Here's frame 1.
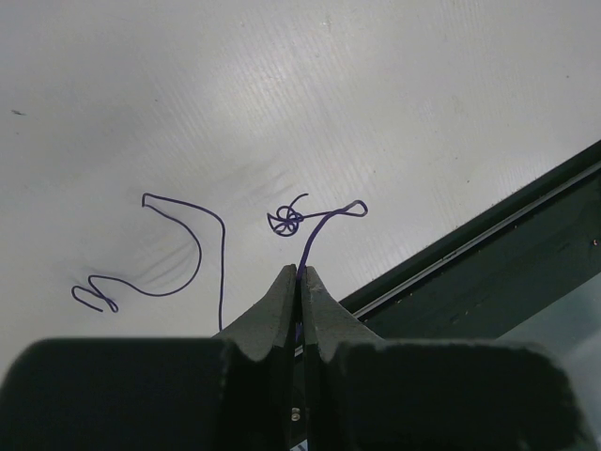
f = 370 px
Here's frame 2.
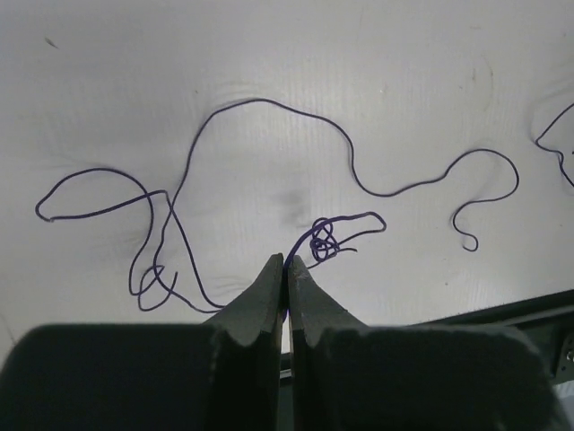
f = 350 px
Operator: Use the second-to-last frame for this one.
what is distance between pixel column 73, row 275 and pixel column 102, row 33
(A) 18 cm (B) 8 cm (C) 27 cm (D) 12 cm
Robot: A
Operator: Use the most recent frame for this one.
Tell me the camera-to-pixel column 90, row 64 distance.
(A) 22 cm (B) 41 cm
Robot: A
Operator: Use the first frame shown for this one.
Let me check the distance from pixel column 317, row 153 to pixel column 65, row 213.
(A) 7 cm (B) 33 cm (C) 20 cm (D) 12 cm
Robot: C
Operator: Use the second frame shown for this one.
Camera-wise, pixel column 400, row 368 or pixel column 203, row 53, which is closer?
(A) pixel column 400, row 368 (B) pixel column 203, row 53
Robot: A
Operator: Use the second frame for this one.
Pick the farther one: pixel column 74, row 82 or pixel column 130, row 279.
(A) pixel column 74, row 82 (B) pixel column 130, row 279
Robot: B
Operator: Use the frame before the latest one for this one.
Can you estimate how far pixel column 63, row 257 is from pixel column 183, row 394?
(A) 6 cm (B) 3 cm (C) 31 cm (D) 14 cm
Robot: C
